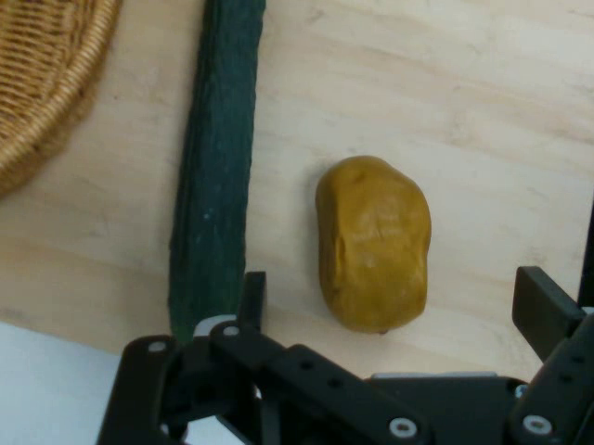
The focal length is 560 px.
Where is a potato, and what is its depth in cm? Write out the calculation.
Position in the image: (373, 243)
Edge pixels: (370, 156), (379, 333)
Apparent size = sqrt((379 - 370)^2 + (333 - 156)^2) = 177 px
Real size ≈ 9.3 cm
Distance = focal length * real size / apparent size = 560 * 9.3 / 177 = 29.4 cm
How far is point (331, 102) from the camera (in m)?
0.342
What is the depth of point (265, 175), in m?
0.330
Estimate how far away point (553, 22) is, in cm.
36.4
